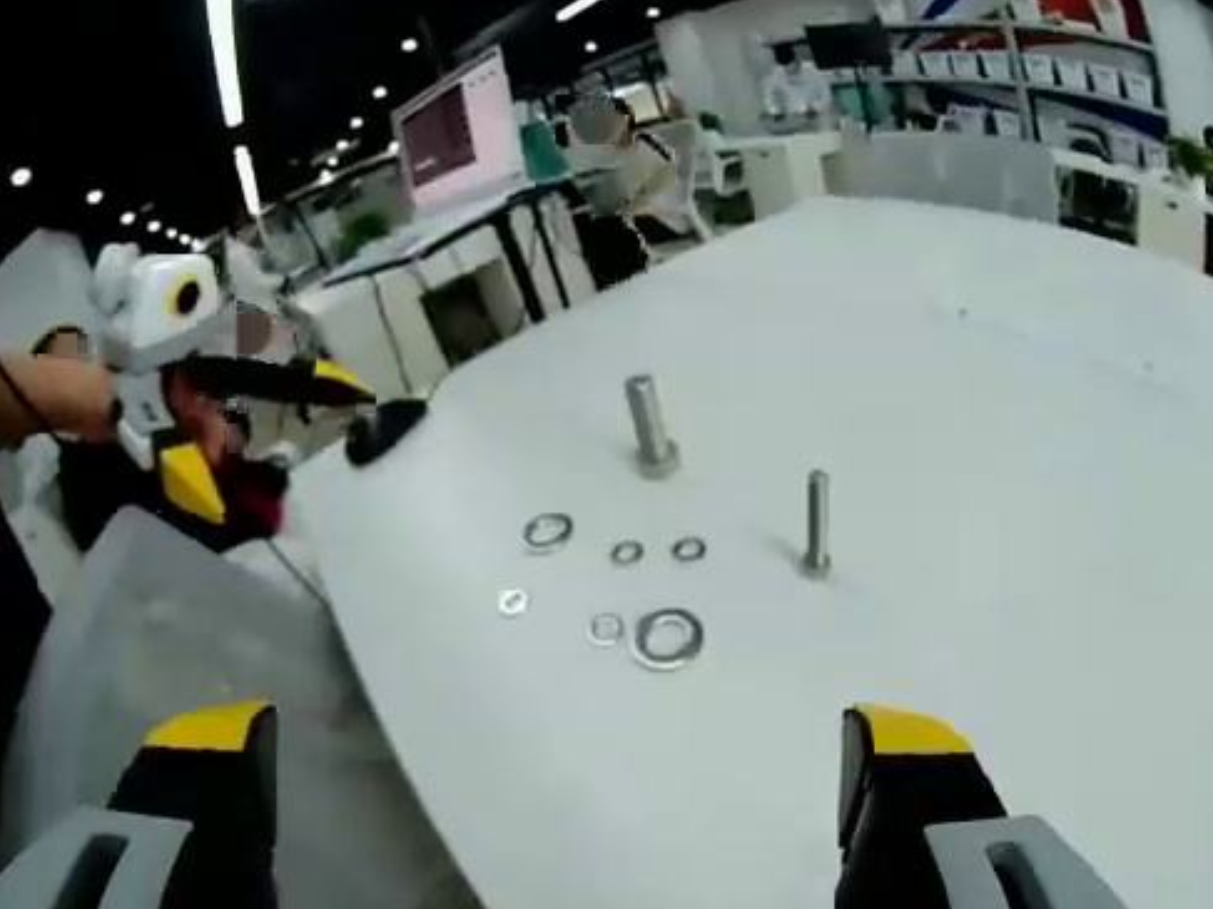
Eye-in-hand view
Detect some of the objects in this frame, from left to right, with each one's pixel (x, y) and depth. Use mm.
1. computer monitor: [459, 140]; 757 mm
2. metal washer: [546, 531]; 335 mm
3. metal washer: [606, 631]; 256 mm
4. metal bolt: [656, 454]; 338 mm
5. metal bolt: [815, 564]; 236 mm

